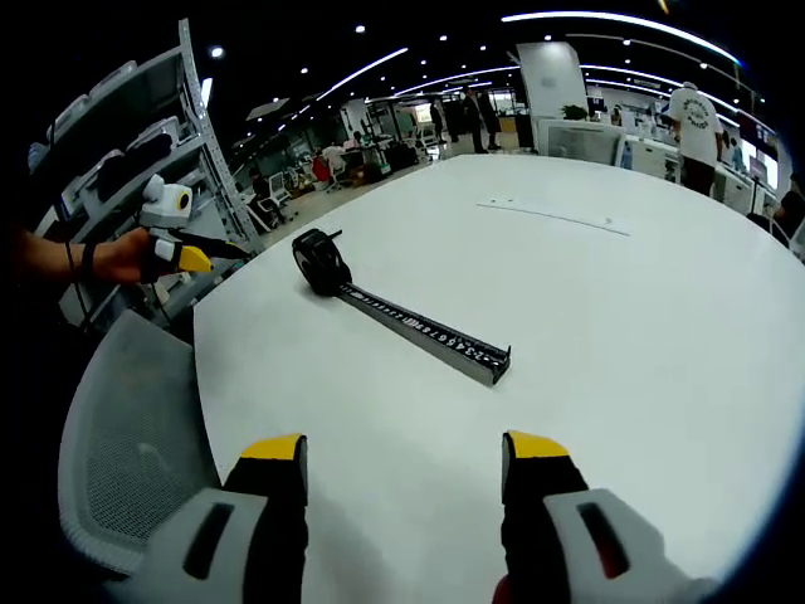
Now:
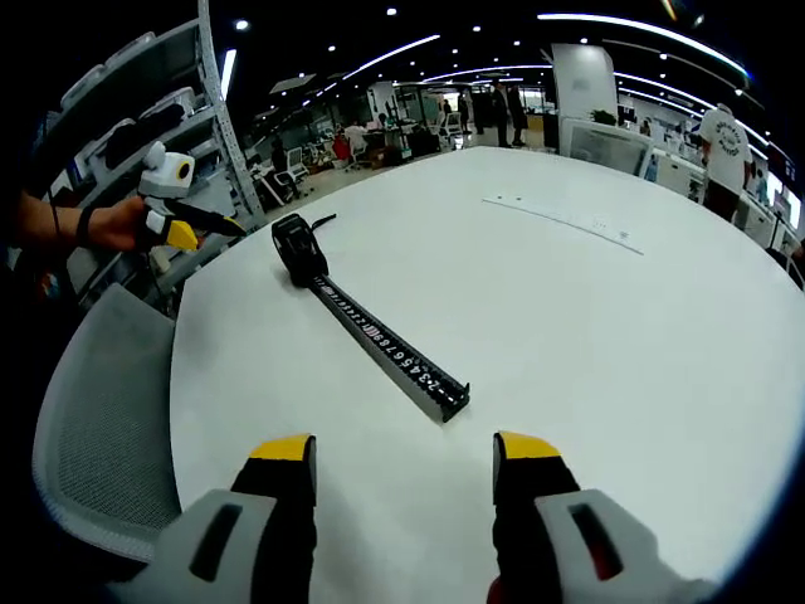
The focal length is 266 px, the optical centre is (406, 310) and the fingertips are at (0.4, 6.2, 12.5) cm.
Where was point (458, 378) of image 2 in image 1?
[499, 346]
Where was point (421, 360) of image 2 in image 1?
[463, 338]
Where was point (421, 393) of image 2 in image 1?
[471, 362]
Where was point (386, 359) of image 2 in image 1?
[433, 343]
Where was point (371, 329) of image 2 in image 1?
[411, 321]
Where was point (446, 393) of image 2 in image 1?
[491, 359]
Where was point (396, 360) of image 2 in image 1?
[443, 342]
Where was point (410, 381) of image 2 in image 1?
[459, 356]
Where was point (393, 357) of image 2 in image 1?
[439, 341]
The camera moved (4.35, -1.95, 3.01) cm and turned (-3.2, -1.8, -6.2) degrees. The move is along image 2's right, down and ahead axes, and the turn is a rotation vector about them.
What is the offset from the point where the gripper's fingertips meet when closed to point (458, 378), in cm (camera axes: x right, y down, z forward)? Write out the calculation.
In image 1: (499, 346)
Lens distortion: small
With the camera's turn undone = (499, 346) rotated by (3.2, 1.8, 6.2) degrees = (504, 342)
Shift in x = 504 - 458 = 46 px
Pixels from centre = 504 - 406 = 98 px
Depth = (focal length · move right - pixels from centre · move ahead) / shift = (266 · 4.35 - 98 · 3.01) / 46 = (1157.1 - 294.98) / 46 = 862.12 / 46 = 18.7 cm
Right of the camera ≈ 3.8 cm
Down from the camera ≈ 5.0 cm
From the fingertips = (right, down, depth) - fingertips = (3.8, 5.0, 18.7) - (0.4, 6.2, 12.5) = (3.4, -1.2, 6.2) cm
Would closing now pinch that exact spot? no
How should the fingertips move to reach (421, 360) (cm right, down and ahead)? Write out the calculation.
In image 1: (463, 338)
Lens distortion: small
With the camera's turn undone = (463, 338) rotated by (3.2, 1.8, 6.2) degrees = (469, 330)
Shift in x = 469 - 421 = 48 px
Pixels from centre = 469 - 406 = 63 px
Depth = (focal length · move right - pixels from centre · move ahead) / shift = (266 · 4.35 - 63 · 3.01) / 48 = (1157.1 - 189.63) / 48 = 967.47 / 48 = 20.2 cm
Right of the camera = (x - centre x) · depth / focal length = (421 - 406) · 20.2 / 266 = 1.1 cm
Down from the camera = (y - centre y) · depth / focal length = (360 - 310) · 20.2 / 266 = 3.8 cm
From the fingertips = (right, down, depth) - fingertips = (1.1, 3.8, 20.2) - (0.4, 6.2, 12.5) = (0.7, -2.4, 7.7) cm
Would closing now pinch that exact spot? no
